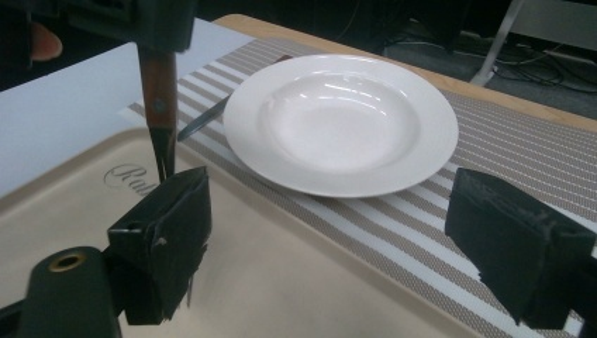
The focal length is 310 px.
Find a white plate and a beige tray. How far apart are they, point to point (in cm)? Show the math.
White plate: pixel (341, 126), depth ≈ 31.2 cm
Beige tray: pixel (285, 285), depth ≈ 20.6 cm
Difference in the image plane ≈ 13.3 cm
Depth difference = 31.2 - 20.6 = 10.6 cm
Distance = √(difference in the image plane² + depth difference²) = √(13.3² + 10.6²) = 17.0 cm
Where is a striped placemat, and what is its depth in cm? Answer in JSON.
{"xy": [538, 152], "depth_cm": 29.2}
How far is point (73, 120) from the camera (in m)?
0.341
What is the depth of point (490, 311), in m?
0.193
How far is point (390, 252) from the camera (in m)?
0.222
